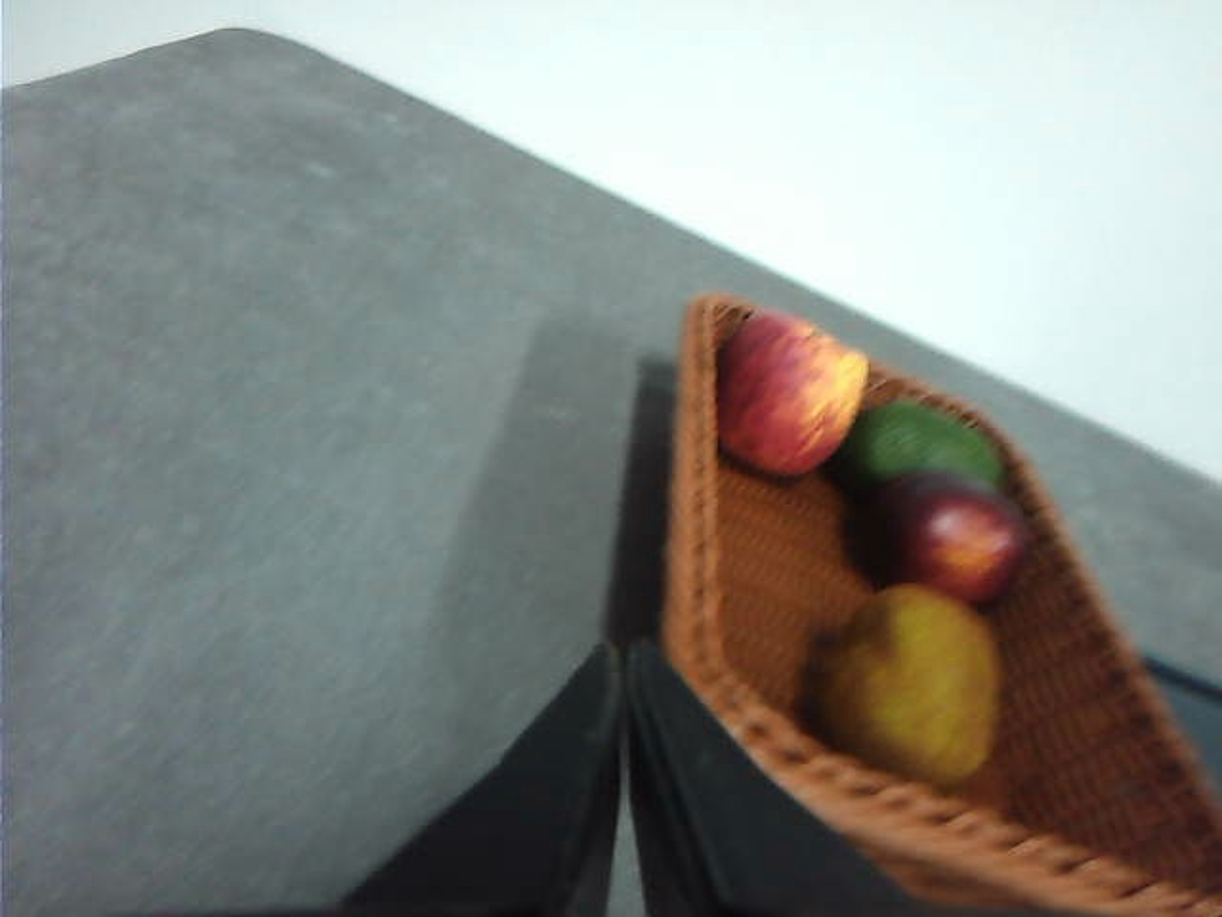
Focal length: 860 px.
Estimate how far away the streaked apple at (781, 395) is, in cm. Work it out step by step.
Real span ≈ 6.9 cm
Edge pixels: (745, 462), (818, 330)
Span in the image = √((818 − 745)² + (462 − 330)²) = 151 px
Distance from the camera = focal length × real span ÷ span in the image = 860 × 6.9 ÷ 151 = 39.3 cm
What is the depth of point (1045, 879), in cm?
22.1
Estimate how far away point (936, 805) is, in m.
0.221
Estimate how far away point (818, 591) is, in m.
0.367
